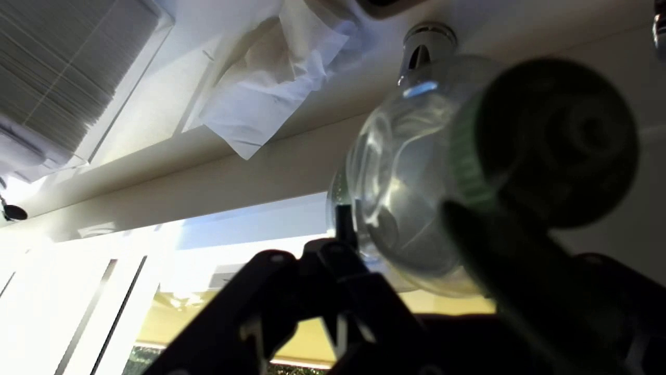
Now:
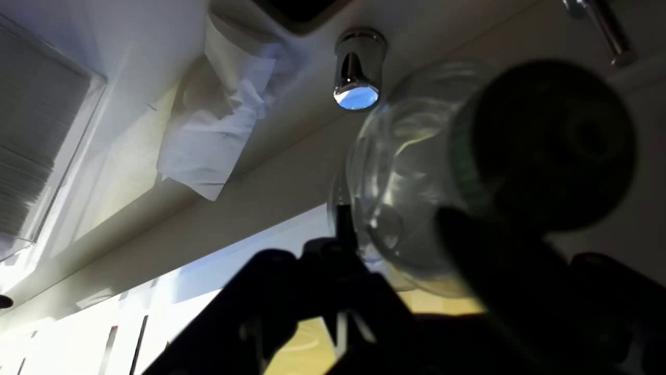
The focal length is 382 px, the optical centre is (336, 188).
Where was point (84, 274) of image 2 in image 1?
[95, 204]
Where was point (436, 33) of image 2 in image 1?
[506, 44]
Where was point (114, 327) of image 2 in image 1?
[113, 260]
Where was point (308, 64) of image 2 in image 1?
[374, 47]
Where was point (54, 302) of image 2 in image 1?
[56, 225]
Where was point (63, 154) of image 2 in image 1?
[125, 85]
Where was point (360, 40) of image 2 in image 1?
[433, 35]
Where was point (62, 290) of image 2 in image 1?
[67, 215]
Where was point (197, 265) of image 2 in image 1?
[215, 218]
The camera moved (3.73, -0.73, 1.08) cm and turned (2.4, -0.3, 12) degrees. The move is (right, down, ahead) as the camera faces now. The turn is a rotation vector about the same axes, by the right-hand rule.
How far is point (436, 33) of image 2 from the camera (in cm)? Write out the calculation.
Same point in image 1: (506, 44)
Lens distortion: small
Corrected for the turn = (506, 44) rotated by (-2.4, 0.3, -12) degrees = (474, 30)
Disparity in x = 474 - 436 = 38 px
Pixels from centre = 474 - 336 = 138 px
Depth = (focal length · move right - pixels from centre · move ahead) / disparity = (382 · 3.73 - 138 · 1.08) / 38 = (1424.86 - 149.04) / 38 = 1275.82 / 38 = 33.6 cm
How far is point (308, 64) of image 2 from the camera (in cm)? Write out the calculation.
Same point in image 1: (374, 47)
Lens distortion: small
Corrected for the turn = (374, 47) rotated by (-2.4, 0.3, -12) degrees = (347, 60)
Disparity in x = 347 - 308 = 39 px
Pixels from centre = 347 - 336 = 11 px
Depth = (focal length · move right - pixels from centre · move ahead) / disparity = (382 · 3.73 - 11 · 1.08) / 39 = (1424.86 - 11.88) / 39 = 1412.98 / 39 = 36.2 cm
